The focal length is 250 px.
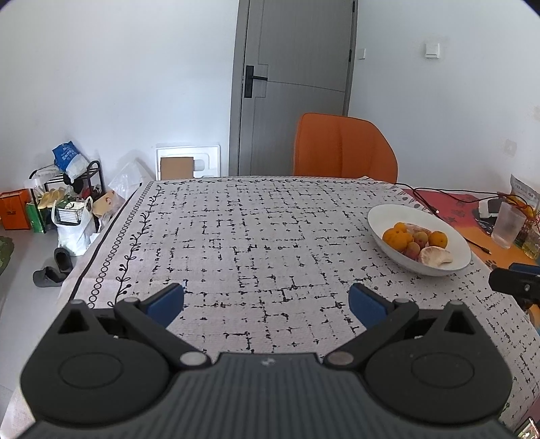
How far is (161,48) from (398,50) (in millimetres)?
1518

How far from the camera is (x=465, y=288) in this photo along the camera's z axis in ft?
0.992

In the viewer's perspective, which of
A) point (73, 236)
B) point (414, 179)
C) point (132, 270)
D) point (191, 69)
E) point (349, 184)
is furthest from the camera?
point (191, 69)

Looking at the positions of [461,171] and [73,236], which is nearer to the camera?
[461,171]

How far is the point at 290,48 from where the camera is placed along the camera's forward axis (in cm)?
144.0

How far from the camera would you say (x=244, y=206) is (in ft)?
1.558

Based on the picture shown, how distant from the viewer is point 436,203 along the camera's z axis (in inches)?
24.47

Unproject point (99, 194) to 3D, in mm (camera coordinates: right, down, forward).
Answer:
(-1264, -238, 1573)

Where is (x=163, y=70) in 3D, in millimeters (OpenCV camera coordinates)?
(-709, -1055, 1368)

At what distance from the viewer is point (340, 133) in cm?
91.5

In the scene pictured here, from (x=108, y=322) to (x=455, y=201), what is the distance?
0.913 meters

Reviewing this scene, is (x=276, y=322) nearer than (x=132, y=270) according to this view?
Yes

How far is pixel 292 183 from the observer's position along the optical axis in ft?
1.980

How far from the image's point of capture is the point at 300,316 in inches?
10.34

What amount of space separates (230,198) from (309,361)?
0.468 metres

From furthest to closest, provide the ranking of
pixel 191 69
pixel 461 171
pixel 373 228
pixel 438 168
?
1. pixel 191 69
2. pixel 438 168
3. pixel 461 171
4. pixel 373 228

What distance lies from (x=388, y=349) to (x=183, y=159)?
1.792 meters

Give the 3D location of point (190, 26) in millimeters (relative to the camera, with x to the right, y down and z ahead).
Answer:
(-522, -1343, 1238)

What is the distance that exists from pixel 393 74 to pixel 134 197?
4.947ft

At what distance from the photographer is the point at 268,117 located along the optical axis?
1.679 m

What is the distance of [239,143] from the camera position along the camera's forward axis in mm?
1734

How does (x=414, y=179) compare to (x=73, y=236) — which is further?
(x=73, y=236)

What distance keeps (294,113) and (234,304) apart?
1.707 m
